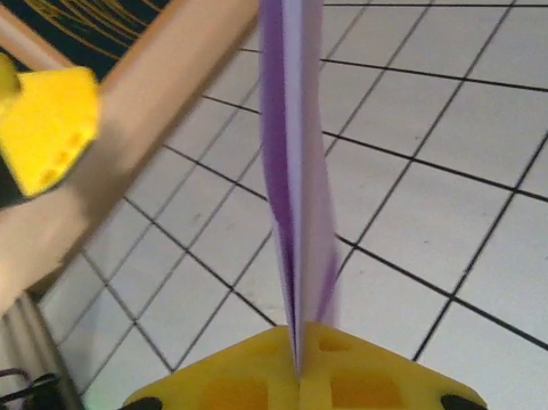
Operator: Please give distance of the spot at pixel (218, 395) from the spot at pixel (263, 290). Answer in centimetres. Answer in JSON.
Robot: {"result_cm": 37.7}
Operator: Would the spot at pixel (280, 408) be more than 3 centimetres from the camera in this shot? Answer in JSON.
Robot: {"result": true}
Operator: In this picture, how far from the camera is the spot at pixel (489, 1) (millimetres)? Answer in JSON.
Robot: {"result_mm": 466}
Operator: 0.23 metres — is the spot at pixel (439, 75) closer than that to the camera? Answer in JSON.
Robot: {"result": false}
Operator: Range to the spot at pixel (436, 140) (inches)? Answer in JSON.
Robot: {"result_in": 16.4}
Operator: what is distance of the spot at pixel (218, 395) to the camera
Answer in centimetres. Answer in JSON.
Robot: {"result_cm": 7.2}
